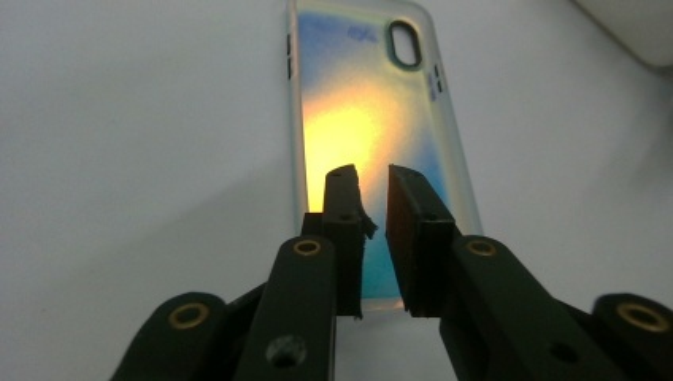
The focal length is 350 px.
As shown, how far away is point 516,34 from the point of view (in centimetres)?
21.3

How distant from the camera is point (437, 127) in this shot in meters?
0.164

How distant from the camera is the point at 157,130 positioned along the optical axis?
12.4cm

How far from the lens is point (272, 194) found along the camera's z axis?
127 millimetres

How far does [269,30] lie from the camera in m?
0.157

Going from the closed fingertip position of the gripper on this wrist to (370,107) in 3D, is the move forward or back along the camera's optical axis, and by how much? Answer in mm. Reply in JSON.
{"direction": "forward", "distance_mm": 45}

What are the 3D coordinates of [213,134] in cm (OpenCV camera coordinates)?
(-4.6, -2.1, 13.0)

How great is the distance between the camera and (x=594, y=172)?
0.185 meters

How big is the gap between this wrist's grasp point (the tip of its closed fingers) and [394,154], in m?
0.045

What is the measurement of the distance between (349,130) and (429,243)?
8.2 centimetres

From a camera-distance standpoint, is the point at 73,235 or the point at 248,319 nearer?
the point at 248,319

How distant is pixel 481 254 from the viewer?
7.1 cm

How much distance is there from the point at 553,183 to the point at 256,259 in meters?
0.150

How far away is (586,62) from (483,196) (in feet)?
0.480

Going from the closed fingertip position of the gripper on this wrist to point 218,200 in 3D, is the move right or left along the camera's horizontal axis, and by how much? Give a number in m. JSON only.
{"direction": "left", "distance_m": 0.051}

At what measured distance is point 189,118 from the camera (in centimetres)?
12.9

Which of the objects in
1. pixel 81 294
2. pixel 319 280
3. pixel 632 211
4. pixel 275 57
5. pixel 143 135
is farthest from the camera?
pixel 632 211

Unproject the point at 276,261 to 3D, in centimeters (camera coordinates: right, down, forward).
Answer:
(-1.2, 1.4, 6.8)

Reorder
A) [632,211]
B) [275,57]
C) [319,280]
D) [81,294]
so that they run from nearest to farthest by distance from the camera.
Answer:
[319,280]
[81,294]
[275,57]
[632,211]

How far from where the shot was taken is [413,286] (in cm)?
8.1

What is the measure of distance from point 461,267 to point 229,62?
0.124 m

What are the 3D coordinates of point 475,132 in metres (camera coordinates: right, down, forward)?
(0.069, -0.029, 0.170)

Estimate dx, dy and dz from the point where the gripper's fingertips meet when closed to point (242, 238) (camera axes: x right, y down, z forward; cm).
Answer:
(-4.2, 1.5, 0.6)

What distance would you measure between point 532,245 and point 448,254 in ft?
0.329

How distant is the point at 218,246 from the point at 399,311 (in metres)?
0.067

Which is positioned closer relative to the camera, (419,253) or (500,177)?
(419,253)

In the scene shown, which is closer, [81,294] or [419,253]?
[419,253]
